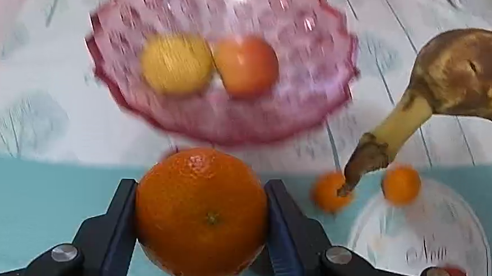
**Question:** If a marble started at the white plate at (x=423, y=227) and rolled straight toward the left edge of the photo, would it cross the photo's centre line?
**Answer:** yes

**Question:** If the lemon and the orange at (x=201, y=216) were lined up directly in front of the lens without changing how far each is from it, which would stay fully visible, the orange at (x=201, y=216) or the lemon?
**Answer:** the orange

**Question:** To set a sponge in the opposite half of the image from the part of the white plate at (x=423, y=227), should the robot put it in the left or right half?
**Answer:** left

